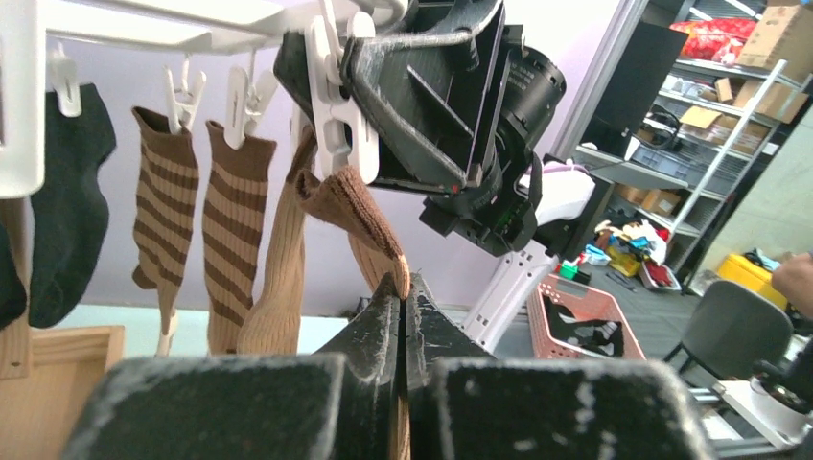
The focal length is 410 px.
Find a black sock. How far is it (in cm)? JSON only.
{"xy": [69, 203], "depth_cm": 39.1}
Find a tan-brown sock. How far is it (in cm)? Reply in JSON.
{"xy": [283, 291], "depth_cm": 23.4}
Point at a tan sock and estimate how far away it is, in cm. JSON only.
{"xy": [168, 179], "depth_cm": 31.1}
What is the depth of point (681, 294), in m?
3.595
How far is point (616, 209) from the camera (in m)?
4.074
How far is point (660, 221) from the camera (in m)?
3.709
